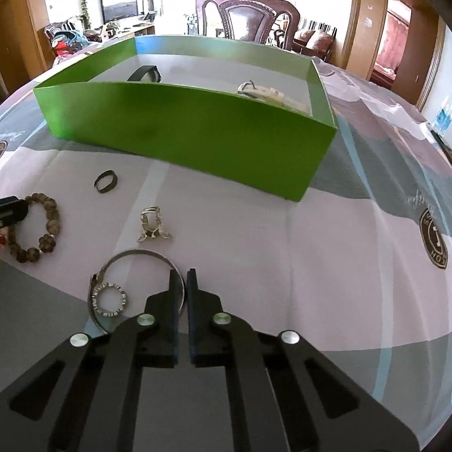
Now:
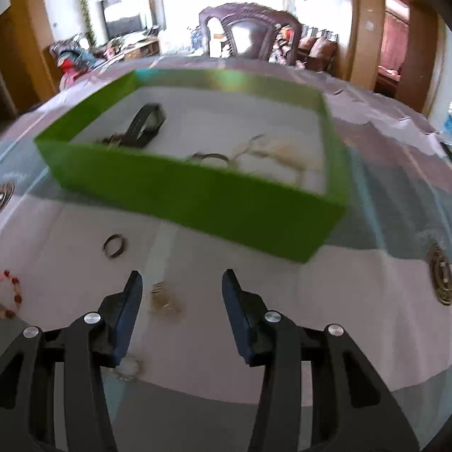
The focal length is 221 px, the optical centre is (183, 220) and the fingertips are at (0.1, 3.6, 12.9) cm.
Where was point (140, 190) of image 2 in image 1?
[136, 124]
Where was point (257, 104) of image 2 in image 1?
[250, 70]
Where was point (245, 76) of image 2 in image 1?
[241, 45]
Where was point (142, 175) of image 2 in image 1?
[140, 106]
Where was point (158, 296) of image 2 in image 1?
[148, 218]
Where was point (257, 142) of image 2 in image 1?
[249, 86]
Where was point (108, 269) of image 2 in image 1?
[99, 203]
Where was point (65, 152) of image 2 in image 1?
[64, 95]
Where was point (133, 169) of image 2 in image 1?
[131, 101]
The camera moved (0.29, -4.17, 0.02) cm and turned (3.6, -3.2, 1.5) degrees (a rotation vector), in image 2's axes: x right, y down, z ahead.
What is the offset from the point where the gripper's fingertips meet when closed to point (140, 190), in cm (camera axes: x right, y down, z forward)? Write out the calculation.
In image 1: (136, 124)
Lens distortion: too large to triangulate
Depth ≈ 16.7 cm
Right of the camera = (x − centre x) × depth / focal length = (140 − 183) × 16.7 / 221 = -3.2 cm
Down from the camera = (y − centre y) × depth / focal length = (190 − 220) × 16.7 / 221 = -2.3 cm
Offset = (right, down, depth) − fingertips = (-3.2, -2.3, 16.7) − (0.1, 3.6, 12.9) = (-3.3, -5.9, 3.8) cm
Between the fingers? no
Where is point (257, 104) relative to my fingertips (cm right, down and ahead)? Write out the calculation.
In image 1: (250, 70)
Lens distortion: too large to triangulate
Depth ≈ 25.3 cm
Right of the camera ≈ 9.8 cm
Down from the camera ≈ -15.5 cm
Offset = (right, down, depth) − fingertips = (9.8, -15.5, 25.3) − (0.1, 3.6, 12.9) = (9.7, -19.1, 12.4) cm
Between the fingers? no
